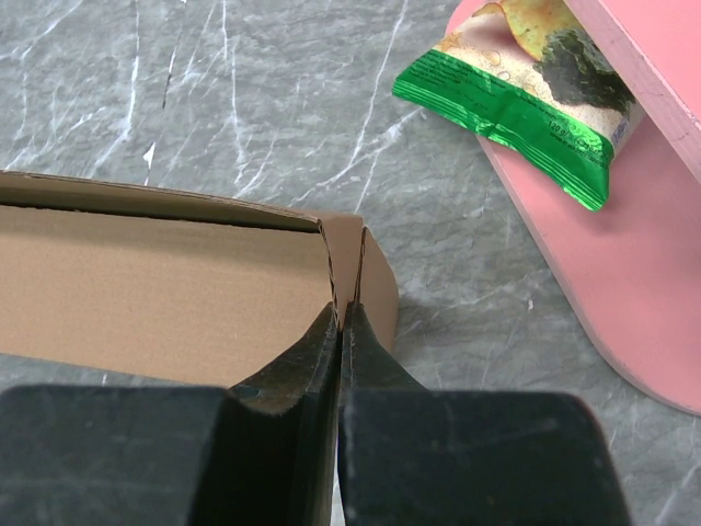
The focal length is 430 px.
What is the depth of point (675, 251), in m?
0.293
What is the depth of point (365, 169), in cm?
37.5
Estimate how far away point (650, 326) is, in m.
0.283
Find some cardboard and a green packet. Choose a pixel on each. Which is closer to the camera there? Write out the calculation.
Cardboard: pixel (135, 279), depth ≈ 16.2 cm
Green packet: pixel (519, 76), depth ≈ 27.5 cm
Compare the depths: 16.2 < 27.5
Answer: cardboard
